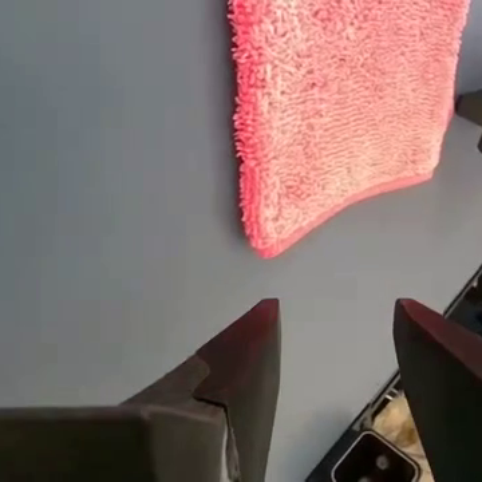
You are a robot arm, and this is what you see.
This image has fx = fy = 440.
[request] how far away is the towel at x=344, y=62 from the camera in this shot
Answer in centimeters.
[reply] 17 centimetres
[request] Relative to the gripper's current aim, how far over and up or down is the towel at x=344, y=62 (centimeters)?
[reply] 1 centimetre to the right / 6 centimetres up
